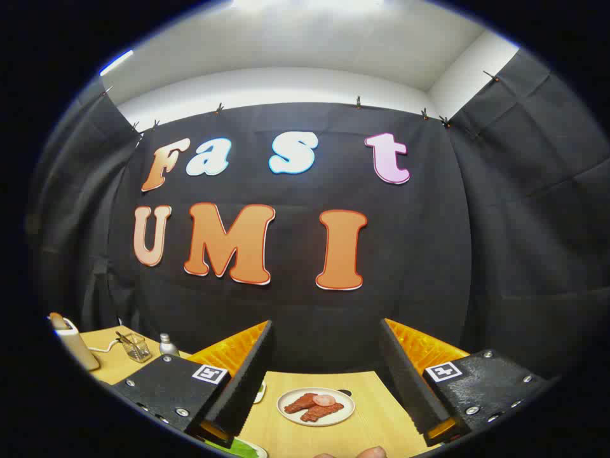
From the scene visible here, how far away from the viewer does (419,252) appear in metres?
0.692

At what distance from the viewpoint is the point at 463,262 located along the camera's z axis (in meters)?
0.657

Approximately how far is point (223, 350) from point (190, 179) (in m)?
0.933

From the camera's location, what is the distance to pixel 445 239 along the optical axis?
0.688 metres

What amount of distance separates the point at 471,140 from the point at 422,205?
1.646 ft

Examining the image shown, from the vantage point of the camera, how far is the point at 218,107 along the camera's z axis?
965mm

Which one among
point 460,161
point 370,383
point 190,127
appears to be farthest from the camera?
point 190,127

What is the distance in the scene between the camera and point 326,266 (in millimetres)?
700

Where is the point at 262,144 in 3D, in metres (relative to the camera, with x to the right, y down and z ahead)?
(-0.195, -0.427, 0.840)

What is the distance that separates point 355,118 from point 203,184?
30.63 inches

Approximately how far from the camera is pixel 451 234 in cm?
69.0

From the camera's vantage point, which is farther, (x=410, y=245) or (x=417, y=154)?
(x=417, y=154)

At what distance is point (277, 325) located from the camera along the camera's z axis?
65.4 cm

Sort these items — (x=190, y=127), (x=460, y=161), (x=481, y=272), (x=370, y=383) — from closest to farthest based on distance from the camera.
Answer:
(x=370, y=383) → (x=481, y=272) → (x=460, y=161) → (x=190, y=127)

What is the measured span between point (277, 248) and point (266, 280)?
0.446 feet

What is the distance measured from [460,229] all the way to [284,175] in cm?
76.5

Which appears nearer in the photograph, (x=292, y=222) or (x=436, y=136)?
(x=292, y=222)

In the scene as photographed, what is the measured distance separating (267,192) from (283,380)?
2.542 feet

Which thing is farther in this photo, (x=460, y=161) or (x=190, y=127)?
(x=190, y=127)

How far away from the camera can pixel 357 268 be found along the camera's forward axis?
2.274 feet

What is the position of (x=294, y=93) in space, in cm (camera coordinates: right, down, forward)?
(-9.1, -91.2, 98.5)

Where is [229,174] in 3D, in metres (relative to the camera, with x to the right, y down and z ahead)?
(-0.322, -0.260, 0.809)

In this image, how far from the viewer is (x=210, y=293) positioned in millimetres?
695
